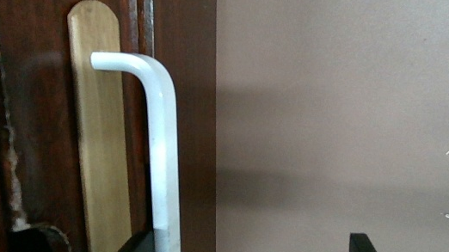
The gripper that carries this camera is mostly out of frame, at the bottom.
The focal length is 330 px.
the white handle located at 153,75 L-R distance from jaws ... 3.8 centimetres left
